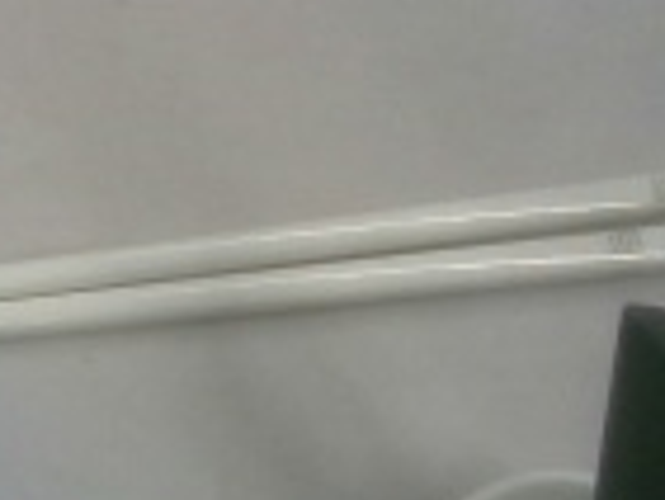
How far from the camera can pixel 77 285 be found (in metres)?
0.171

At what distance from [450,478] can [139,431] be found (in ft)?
0.171

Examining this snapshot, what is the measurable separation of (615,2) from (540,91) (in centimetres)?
2.3

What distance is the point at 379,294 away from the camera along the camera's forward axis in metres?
0.178

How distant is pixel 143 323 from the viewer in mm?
171

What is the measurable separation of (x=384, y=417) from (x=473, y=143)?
2.02 inches

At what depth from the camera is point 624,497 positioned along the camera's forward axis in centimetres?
9.9

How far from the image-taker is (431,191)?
0.605 feet

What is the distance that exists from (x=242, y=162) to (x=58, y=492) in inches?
2.55

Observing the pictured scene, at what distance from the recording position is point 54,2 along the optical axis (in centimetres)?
18.3

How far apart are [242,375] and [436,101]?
60 mm

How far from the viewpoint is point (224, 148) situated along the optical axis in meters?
0.181

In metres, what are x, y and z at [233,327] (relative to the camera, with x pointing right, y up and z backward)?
(-0.017, -0.013, -0.174)

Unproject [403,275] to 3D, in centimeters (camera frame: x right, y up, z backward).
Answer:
(1.2, -0.5, -17.9)

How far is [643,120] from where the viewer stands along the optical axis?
19.3 centimetres

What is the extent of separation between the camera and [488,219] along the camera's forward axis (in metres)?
0.184

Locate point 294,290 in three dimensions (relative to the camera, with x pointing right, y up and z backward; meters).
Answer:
(-0.007, -0.007, -0.176)
